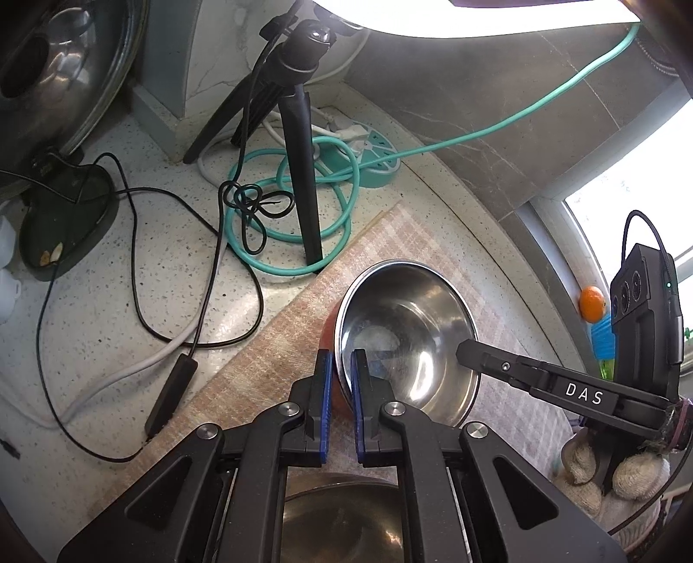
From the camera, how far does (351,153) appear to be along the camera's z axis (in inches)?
9.37

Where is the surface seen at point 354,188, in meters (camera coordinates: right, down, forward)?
(0.013, -0.104, 0.264)

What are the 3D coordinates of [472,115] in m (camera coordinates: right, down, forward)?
(0.191, -0.251, 0.295)

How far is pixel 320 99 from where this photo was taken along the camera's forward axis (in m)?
0.354

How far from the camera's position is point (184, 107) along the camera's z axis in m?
0.189

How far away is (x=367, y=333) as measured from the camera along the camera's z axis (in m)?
0.169

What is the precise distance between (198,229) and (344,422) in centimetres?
21.1

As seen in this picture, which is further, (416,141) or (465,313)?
(416,141)

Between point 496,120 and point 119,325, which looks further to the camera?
point 496,120

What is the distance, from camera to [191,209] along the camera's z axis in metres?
0.219

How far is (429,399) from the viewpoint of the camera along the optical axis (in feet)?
0.554

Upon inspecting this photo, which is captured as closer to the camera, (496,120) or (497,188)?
(496,120)

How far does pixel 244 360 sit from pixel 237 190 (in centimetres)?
11.8

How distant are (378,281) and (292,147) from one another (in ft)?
0.354

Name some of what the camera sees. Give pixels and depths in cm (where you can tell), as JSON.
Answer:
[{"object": "dark green dish", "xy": [65, 225]}, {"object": "speckled counter", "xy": [108, 303]}, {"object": "pink checked cloth", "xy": [269, 360], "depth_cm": 17.4}]

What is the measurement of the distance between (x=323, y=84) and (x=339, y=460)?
1.554 feet

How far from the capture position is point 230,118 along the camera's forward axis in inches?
6.59

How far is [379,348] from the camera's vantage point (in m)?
0.171
